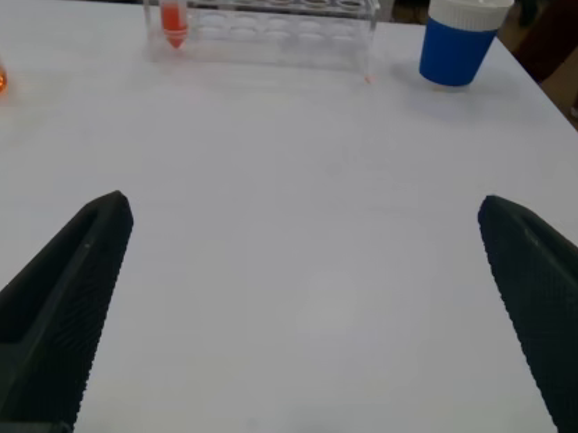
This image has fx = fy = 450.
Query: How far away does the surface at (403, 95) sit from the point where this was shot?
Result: 19.0in
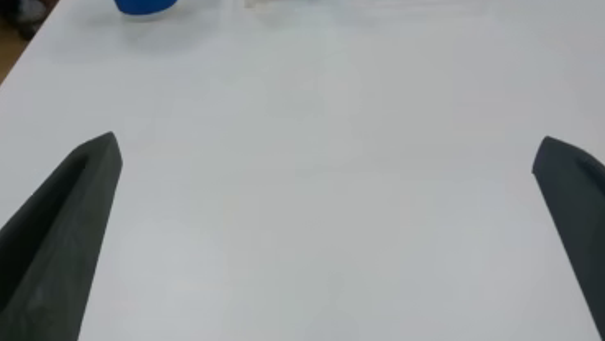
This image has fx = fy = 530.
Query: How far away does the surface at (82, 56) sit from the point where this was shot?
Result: 17.5in
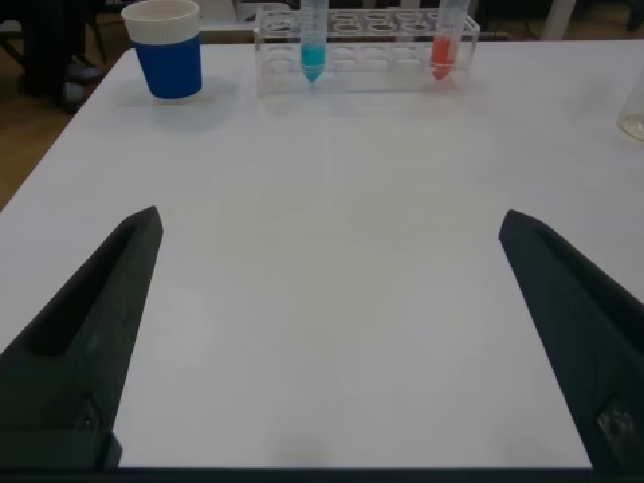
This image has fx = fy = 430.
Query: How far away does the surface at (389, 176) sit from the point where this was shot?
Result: 15.1in
